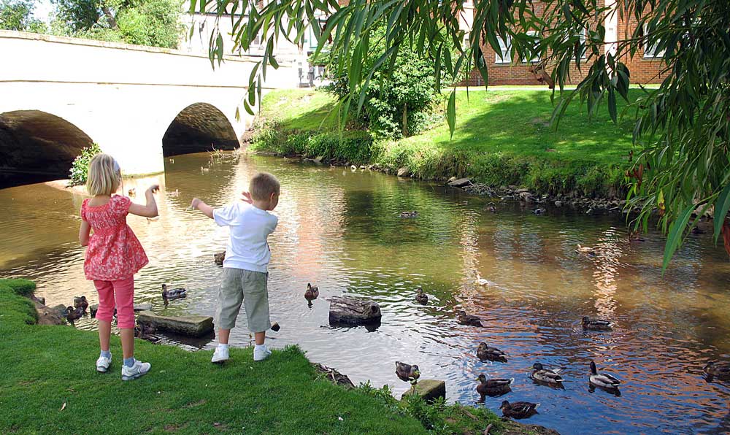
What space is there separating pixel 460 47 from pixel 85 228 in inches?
145

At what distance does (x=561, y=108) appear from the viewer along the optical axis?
14.3 feet

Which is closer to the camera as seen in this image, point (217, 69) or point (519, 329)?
point (519, 329)

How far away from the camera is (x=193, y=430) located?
4.80 m

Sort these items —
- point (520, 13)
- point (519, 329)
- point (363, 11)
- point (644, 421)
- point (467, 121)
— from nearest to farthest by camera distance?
point (363, 11)
point (520, 13)
point (644, 421)
point (519, 329)
point (467, 121)

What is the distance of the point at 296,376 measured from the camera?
19.1 feet

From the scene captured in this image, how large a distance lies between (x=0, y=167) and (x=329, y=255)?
2076 centimetres

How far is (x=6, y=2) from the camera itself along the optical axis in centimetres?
4359

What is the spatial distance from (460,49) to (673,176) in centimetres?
211

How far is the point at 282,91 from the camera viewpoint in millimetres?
39000

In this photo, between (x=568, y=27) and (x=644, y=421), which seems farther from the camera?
(x=644, y=421)

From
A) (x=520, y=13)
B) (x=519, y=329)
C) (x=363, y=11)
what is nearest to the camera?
(x=363, y=11)

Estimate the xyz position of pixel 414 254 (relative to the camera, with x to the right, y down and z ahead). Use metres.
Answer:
(1.05, 0.79, 13.69)

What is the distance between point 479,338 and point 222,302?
450cm

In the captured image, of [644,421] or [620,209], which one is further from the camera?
[620,209]

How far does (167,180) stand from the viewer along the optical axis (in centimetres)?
2536

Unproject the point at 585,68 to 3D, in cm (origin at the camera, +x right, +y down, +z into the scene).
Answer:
(1069, -721, 3114)

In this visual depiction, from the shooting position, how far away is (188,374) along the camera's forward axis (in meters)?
5.85

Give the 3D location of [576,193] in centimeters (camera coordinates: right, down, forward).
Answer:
(609, -70, 1847)

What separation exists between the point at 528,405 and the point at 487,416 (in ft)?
2.28

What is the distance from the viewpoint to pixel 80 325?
30.9 ft

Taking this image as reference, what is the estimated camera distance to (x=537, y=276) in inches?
474

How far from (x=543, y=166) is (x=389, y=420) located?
15.9 metres
